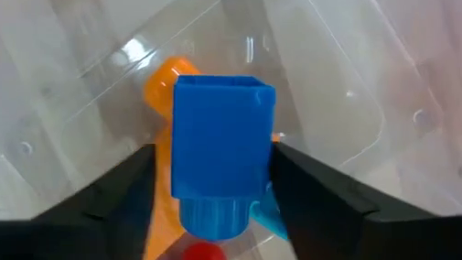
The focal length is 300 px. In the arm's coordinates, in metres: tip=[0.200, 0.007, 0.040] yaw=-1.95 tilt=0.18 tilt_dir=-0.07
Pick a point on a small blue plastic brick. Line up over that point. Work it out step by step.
Small blue plastic brick: pixel (223, 104)
Where the gripper would land: (220, 159)
Gap right in the picture ≈ 0.001 m
Gap up in the picture ≈ 0.023 m
Picture right, in the arm's axes = (cos(yaw), sin(yaw)) = (cos(-1.95), sin(-1.95)) = (-0.370, -0.929)
Picture up, in the arm's axes = (-sin(yaw), cos(yaw)) = (0.929, -0.370)
Move = gap right × picture right + gap up × picture up = 0.001 × (-0.370, -0.929) + 0.023 × (0.929, -0.370) = (0.021, -0.009) m
New position = tip + move = (0.200, 0.007) + (0.021, -0.009) = (0.221, -0.002) m
Distance to move = √(0.021² + (-0.009)²) = 0.023 m
Lined up before the move (within 0.02 m)? 0.023 ≥ 0.02, so no
